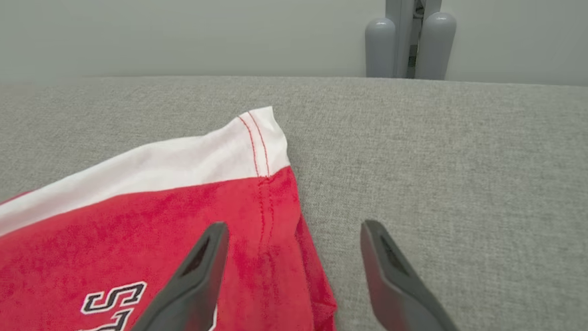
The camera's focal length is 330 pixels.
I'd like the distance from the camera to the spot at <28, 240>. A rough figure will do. 14 cm
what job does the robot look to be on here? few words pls handling or folding cloth
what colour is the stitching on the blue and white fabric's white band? red, but the fabric is red and white, not blue
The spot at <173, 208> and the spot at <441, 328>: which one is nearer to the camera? the spot at <441, 328>
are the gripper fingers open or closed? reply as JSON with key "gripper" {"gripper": "open"}
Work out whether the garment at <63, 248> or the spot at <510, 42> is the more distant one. the spot at <510, 42>
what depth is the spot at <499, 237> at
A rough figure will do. 13 cm
